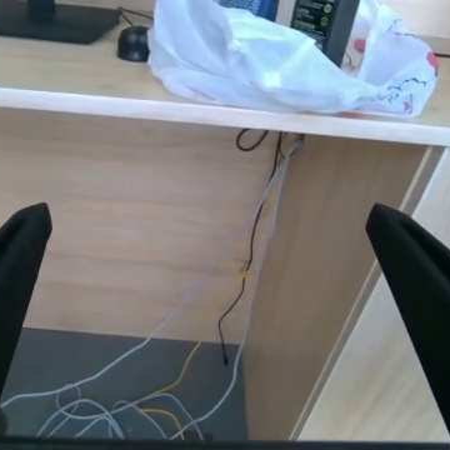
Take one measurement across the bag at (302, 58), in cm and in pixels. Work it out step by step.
Physical span ≈ 30.5 cm
Edge pixels: (150, 58), (435, 58)
Apparent span = 435 − 150 = 285 px
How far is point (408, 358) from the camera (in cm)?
59.1
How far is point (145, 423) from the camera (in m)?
1.114
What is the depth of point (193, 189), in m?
0.967
